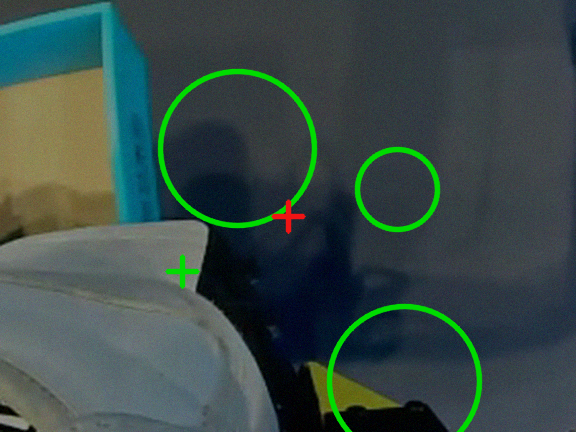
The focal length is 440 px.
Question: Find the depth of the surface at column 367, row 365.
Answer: The distance between the camera and the surface at column 367, row 365 comes out to 18.7 in.

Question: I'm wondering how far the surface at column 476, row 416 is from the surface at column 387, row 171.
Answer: The surface at column 387, row 171 and the surface at column 476, row 416 sit about 14.0 in from each other.

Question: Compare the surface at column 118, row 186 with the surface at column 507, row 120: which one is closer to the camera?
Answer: Between the surface at column 507, row 120 and the surface at column 118, row 186, the nearer to the camera turns out to be the surface at column 118, row 186.

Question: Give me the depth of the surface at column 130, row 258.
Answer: The distance between the camera and the surface at column 130, row 258 comes out to 4.3 in.

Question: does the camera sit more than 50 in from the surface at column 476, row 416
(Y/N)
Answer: N

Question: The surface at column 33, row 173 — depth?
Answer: Judging by eye, the surface at column 33, row 173 is 15.7 in from the camera.

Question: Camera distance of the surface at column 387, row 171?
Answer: The depth at the surface at column 387, row 171 is 18.2 in.

